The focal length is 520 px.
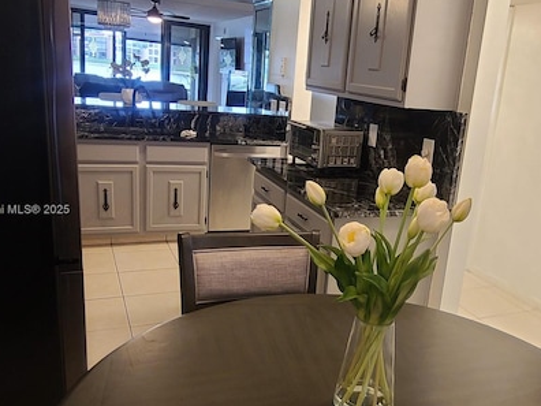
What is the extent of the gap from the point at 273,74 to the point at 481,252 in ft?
9.13

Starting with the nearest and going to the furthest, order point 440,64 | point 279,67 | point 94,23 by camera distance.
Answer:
point 440,64
point 279,67
point 94,23

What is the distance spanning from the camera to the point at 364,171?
11.4ft

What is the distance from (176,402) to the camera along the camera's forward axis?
1099 millimetres

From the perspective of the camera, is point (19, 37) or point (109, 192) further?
point (109, 192)

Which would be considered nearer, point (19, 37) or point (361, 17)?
point (19, 37)

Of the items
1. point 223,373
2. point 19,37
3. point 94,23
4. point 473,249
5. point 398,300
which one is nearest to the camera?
point 398,300

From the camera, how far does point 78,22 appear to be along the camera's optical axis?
10.5 metres

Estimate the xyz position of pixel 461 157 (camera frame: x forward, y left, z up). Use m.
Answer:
(2.64, -1.00, 0.24)

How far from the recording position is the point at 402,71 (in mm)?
2524

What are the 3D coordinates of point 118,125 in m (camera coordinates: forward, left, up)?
(4.44, 1.22, 0.63)

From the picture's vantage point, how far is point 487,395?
1139 millimetres

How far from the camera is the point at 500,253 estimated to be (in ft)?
12.8

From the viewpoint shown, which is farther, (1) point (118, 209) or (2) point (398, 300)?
(1) point (118, 209)

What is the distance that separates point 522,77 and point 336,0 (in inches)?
61.9

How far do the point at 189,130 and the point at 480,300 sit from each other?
8.98ft

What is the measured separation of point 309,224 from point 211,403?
1.73m

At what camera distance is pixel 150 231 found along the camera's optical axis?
14.9 ft

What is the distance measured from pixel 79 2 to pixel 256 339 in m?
9.68

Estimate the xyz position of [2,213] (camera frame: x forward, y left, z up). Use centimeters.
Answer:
(194, 92, -4)

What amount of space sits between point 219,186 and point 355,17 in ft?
6.93

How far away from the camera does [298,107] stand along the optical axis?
16.3 ft

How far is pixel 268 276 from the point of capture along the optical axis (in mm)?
1778
